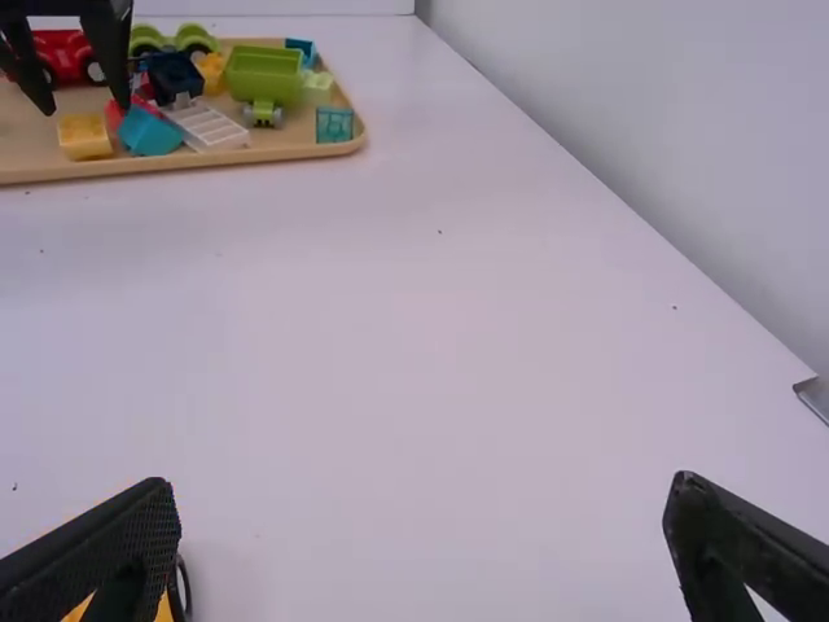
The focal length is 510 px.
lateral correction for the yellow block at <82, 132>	Left
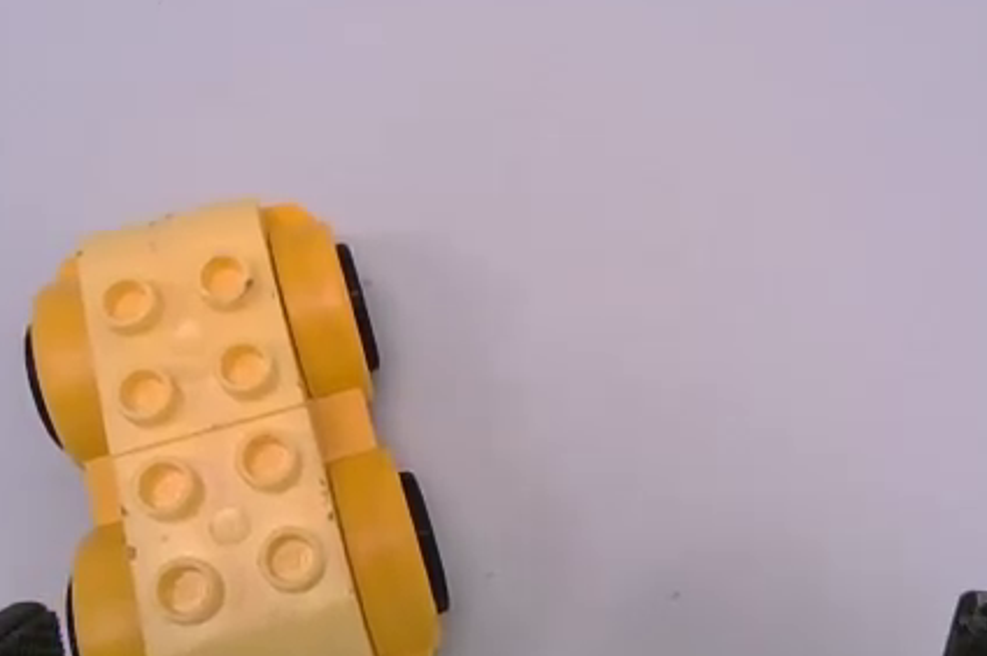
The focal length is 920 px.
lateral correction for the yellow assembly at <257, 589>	Left
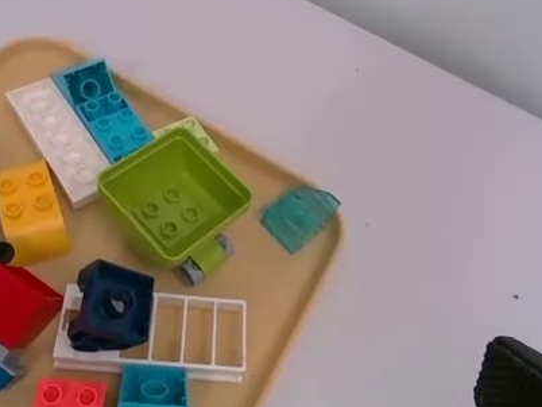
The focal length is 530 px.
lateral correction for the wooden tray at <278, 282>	Right
